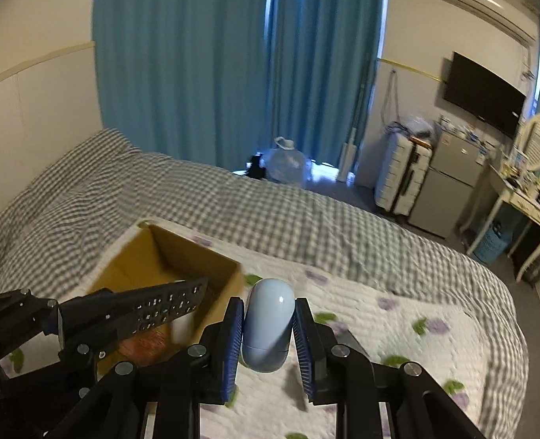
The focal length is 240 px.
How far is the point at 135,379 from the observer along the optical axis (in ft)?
0.186

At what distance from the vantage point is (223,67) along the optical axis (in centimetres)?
138.3

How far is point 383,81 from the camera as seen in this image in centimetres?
157.0

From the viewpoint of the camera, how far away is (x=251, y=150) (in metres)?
2.153

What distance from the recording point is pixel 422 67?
52.75 inches

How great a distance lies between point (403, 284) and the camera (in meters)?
0.421

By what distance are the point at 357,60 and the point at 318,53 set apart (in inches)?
13.15

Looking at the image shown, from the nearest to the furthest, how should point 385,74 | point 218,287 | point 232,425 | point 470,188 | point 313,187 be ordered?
point 232,425, point 218,287, point 470,188, point 385,74, point 313,187

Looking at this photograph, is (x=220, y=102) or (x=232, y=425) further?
(x=220, y=102)

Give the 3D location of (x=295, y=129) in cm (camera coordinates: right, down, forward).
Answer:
(23.8, -85.7, 220.5)

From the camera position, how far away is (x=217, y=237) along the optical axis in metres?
0.470

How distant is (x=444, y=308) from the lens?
1.174 feet

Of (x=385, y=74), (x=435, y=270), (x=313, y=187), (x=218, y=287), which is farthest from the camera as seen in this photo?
(x=313, y=187)

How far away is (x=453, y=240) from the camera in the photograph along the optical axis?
164.1cm

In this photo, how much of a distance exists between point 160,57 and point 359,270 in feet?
4.229

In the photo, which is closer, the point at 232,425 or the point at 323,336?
the point at 323,336

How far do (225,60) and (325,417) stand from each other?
5.877 ft

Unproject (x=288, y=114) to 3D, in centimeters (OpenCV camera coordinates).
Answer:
(17.3, -99.2, 213.2)

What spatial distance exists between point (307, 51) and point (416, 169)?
52.29 inches

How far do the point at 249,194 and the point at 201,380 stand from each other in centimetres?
52.0

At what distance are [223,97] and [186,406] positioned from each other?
174.4 centimetres

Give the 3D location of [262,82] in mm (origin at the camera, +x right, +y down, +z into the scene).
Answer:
(-63, -1213, 1915)
